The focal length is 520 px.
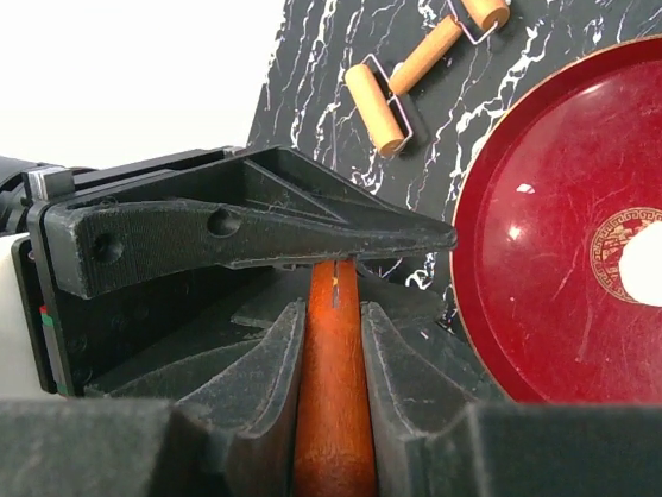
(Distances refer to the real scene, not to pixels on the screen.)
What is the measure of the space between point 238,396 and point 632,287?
372 millimetres

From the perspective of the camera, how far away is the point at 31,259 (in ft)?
0.460

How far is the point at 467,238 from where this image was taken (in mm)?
470

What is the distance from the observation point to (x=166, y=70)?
2.248 feet

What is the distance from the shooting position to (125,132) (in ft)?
2.292

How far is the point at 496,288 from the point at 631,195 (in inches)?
5.33

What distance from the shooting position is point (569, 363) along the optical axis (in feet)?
1.341

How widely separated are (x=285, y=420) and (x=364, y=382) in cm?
2.8

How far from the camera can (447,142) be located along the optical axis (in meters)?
0.502

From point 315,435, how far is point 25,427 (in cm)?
6.3

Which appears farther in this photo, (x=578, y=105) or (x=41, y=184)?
(x=578, y=105)

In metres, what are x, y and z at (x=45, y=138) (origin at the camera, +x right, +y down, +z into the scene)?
(-0.356, -0.137, 0.647)

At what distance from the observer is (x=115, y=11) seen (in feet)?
2.009

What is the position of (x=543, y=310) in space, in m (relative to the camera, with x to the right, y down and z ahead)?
(0.177, 0.052, 0.424)

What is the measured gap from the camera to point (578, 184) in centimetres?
40.3

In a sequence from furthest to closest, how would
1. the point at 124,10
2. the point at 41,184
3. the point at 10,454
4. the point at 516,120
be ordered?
the point at 124,10 > the point at 516,120 > the point at 41,184 > the point at 10,454

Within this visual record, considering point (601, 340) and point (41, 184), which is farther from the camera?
point (601, 340)

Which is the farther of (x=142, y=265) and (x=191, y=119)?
(x=191, y=119)

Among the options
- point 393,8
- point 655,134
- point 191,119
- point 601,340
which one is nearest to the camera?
point 655,134

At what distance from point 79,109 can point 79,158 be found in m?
0.067

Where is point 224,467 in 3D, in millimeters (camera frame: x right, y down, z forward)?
(-10, 20, 46)

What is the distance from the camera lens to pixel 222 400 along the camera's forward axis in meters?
0.078

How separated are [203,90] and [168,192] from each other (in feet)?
2.034
